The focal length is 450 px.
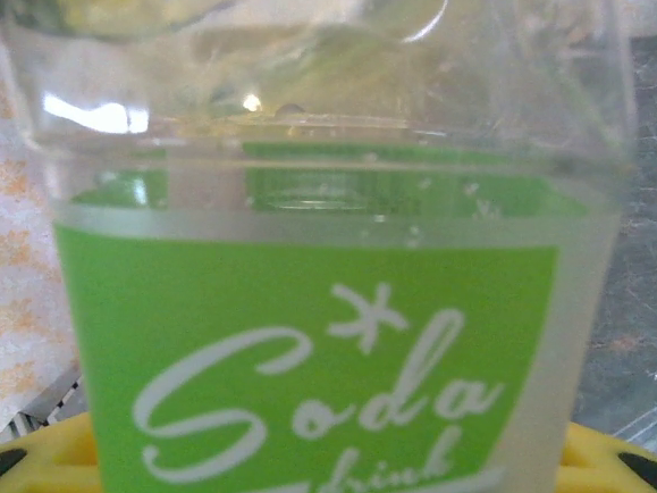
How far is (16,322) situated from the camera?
597 millimetres

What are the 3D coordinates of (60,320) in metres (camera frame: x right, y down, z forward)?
(-0.391, 0.109, 0.638)

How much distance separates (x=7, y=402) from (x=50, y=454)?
715mm

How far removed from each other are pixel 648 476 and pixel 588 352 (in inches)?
11.93

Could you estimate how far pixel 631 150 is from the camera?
0.40 m

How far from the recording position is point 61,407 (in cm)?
60.4

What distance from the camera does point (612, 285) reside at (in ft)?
1.12

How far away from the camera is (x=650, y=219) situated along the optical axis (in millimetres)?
355

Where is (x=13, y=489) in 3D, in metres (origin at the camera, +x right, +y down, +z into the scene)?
(-0.039, 0.030, 0.054)

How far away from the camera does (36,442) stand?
6.5 centimetres

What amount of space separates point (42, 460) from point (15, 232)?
2.074 ft

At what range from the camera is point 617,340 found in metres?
0.32

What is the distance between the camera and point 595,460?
63 mm

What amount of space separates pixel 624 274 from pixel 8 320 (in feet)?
2.33

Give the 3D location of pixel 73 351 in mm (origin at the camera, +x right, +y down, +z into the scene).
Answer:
(-386, 159, 662)

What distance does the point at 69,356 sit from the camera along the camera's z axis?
2.164ft

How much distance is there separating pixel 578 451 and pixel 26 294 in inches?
27.51

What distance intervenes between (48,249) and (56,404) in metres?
0.22
